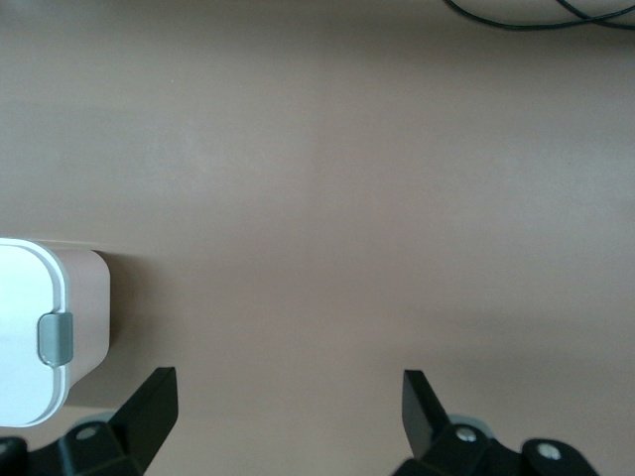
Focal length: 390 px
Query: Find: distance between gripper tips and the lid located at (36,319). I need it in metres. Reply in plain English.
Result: The lid located at (36,319) lies roughly 0.442 m from the fingertips.
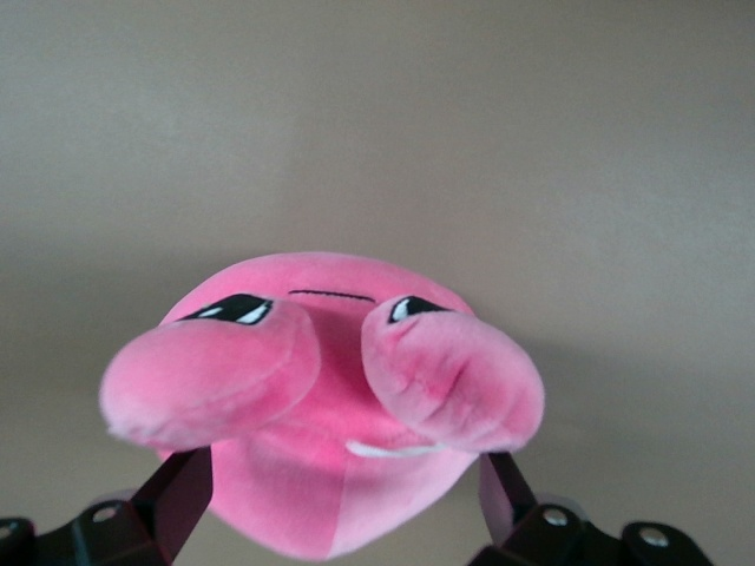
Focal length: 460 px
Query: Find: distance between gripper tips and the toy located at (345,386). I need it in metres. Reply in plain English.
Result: The toy located at (345,386) lies roughly 0.041 m from the fingertips.
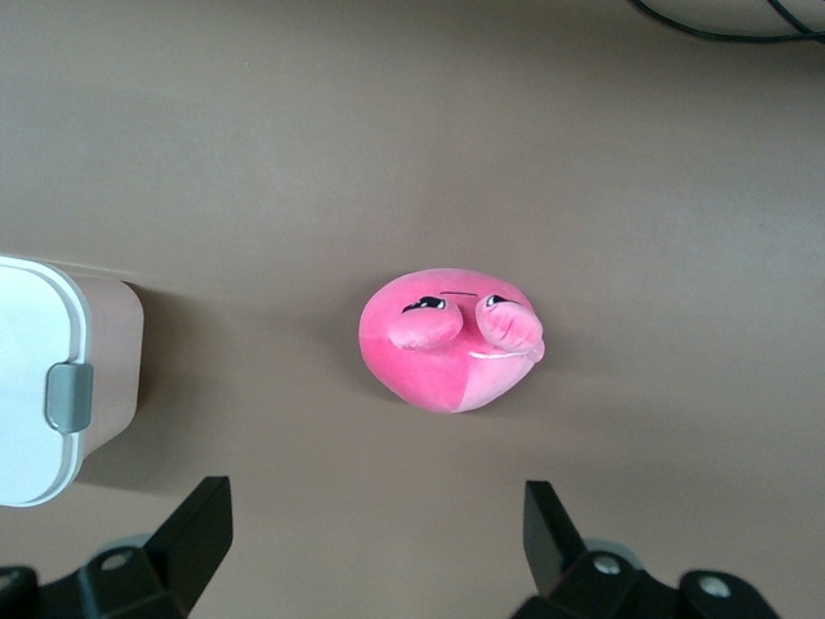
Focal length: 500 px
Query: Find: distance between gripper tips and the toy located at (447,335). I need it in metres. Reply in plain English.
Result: The toy located at (447,335) lies roughly 0.245 m from the fingertips.
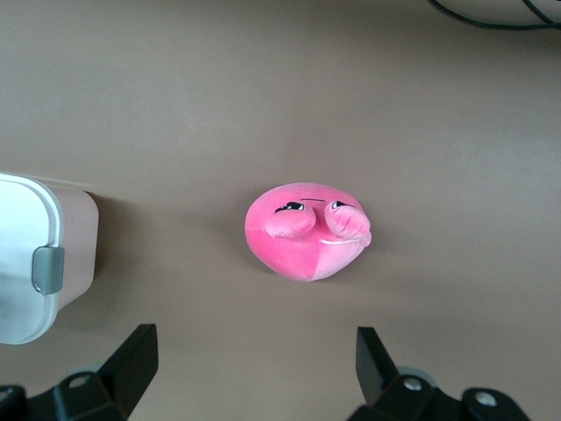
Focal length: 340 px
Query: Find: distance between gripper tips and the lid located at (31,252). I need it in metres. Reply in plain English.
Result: The lid located at (31,252) lies roughly 0.431 m from the fingertips.
